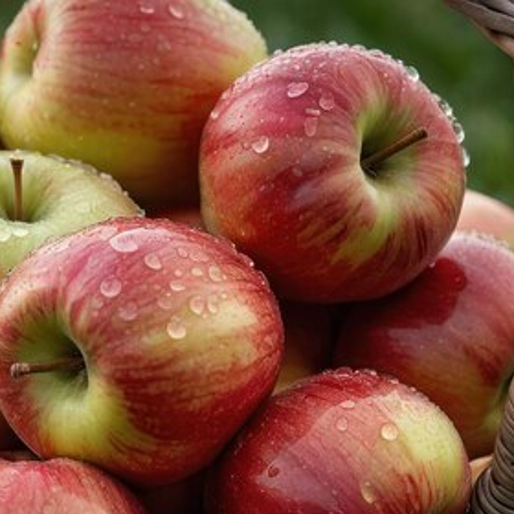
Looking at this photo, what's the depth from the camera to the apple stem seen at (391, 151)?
545 mm from the camera.

